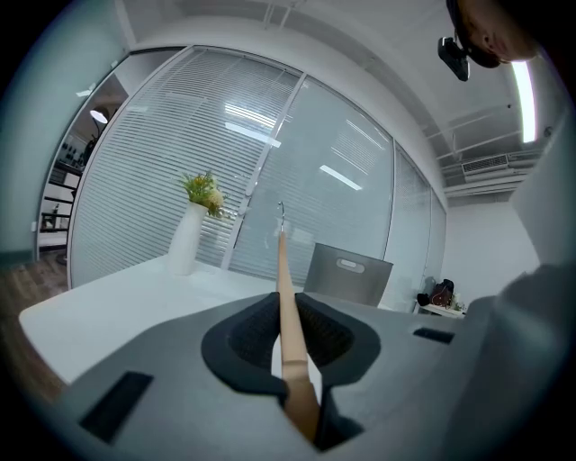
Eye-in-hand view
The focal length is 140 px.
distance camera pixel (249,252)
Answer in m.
~0.635m
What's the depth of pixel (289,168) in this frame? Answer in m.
~0.714m
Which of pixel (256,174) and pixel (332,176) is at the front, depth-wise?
pixel (256,174)
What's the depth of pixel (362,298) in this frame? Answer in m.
~0.330m
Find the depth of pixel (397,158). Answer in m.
~1.113m
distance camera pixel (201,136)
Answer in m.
~0.571m
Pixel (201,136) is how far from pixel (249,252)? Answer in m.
~0.669m
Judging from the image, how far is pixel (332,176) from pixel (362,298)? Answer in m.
~0.712m
